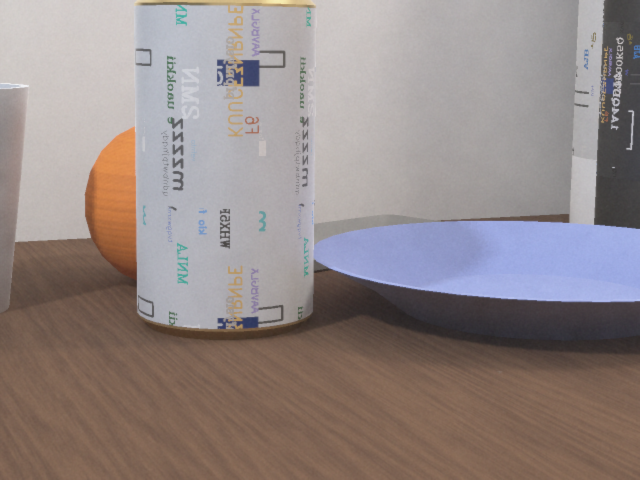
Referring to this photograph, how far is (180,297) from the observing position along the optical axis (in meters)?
0.449

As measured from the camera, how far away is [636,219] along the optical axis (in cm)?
61.1

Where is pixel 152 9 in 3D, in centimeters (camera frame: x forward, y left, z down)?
(43.9, 5.8, -8.0)

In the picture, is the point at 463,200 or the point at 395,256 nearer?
the point at 395,256

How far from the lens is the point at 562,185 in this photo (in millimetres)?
779

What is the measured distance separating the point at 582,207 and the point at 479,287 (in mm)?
211

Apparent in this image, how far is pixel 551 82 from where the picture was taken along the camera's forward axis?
0.764 m

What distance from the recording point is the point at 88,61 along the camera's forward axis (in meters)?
0.656

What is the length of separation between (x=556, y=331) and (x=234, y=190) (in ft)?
0.408

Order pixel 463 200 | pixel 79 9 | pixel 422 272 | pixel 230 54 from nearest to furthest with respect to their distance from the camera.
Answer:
pixel 230 54, pixel 422 272, pixel 79 9, pixel 463 200

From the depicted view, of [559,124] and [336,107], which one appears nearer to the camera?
[336,107]

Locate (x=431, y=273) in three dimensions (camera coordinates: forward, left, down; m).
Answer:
(0.551, -0.048, 0.015)

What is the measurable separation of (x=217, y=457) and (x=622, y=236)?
30.1 centimetres

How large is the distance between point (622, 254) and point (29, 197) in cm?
30.0

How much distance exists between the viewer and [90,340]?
450 mm

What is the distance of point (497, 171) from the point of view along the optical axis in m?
0.759

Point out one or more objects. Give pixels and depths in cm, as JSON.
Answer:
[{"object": "plate", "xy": [500, 272], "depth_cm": 56.3}]

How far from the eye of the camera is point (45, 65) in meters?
0.648
